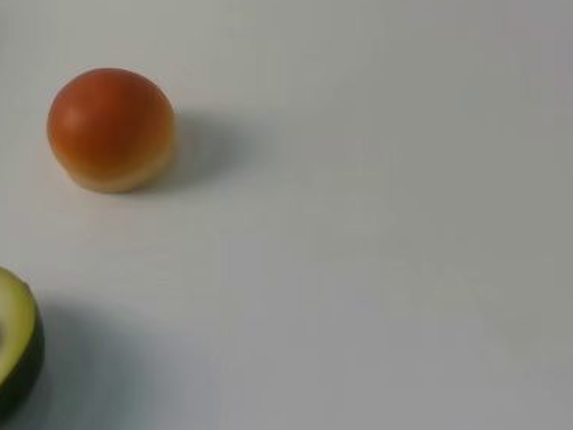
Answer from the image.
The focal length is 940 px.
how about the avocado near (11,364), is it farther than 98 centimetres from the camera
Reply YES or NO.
NO
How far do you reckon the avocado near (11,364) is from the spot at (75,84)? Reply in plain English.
The avocado near (11,364) and the spot at (75,84) are 15.5 centimetres apart.
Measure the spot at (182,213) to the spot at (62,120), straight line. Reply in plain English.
Straight-line distance, the spot at (182,213) to the spot at (62,120): 7.4 centimetres.
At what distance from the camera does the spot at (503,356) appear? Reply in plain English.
The spot at (503,356) sits 41.9 centimetres from the camera.
